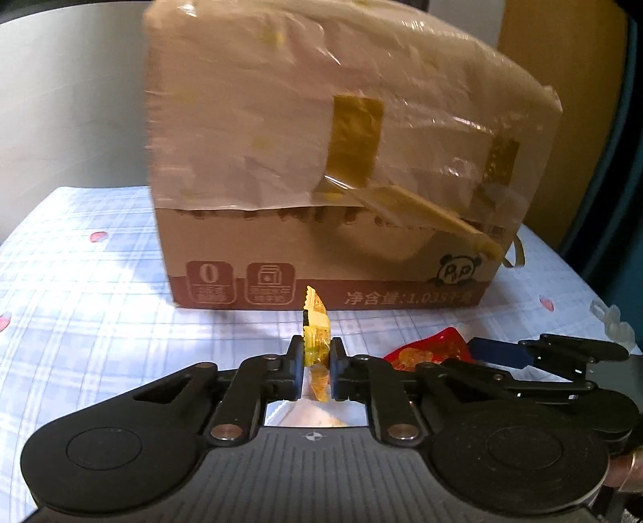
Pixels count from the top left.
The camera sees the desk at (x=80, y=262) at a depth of 9.9 inches.
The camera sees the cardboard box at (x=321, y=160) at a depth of 6.4 inches.
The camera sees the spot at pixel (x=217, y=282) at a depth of 8.4 inches.
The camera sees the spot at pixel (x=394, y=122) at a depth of 5.9 inches.
